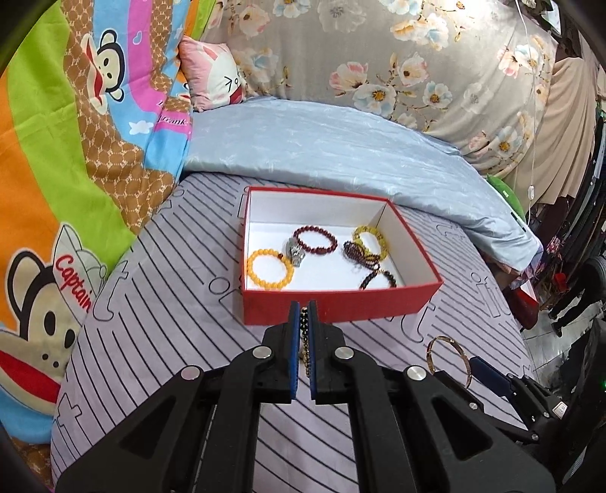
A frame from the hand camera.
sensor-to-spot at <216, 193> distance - 0.41 metres
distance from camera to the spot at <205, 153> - 0.45 metres
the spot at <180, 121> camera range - 0.49 metres
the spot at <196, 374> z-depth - 0.06 metres
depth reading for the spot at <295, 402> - 0.19 metres
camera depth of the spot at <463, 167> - 0.93 metres
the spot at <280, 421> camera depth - 0.17 metres
